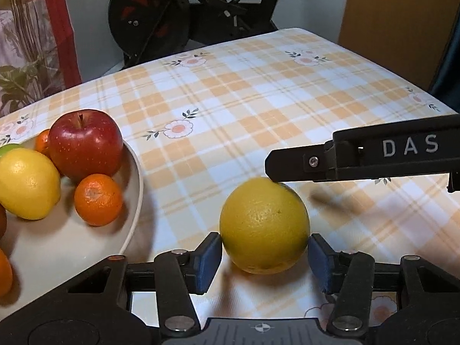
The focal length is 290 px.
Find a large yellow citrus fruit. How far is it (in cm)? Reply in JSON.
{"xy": [263, 215], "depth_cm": 13.9}
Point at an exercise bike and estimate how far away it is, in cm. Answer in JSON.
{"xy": [153, 19], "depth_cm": 107.1}
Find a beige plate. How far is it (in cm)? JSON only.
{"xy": [50, 250], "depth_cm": 16.8}
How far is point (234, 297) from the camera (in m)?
0.169
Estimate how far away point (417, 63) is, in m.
0.685
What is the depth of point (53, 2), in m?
0.578
